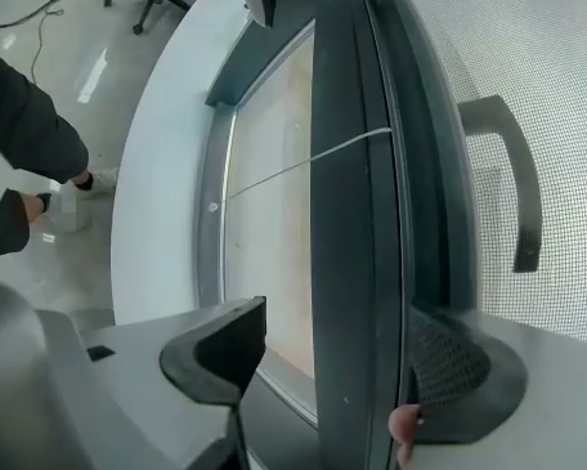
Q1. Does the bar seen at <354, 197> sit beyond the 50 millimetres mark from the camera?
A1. yes

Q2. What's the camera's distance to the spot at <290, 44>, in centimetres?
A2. About 38.8 centimetres.

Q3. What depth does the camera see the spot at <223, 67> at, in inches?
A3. I'd say 18.8 inches.

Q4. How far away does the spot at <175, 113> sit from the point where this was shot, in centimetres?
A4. About 63.7 centimetres from the camera.

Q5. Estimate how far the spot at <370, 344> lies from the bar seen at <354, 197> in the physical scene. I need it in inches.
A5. Around 4.1 inches, point to point.

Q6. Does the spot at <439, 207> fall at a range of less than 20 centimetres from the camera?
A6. yes

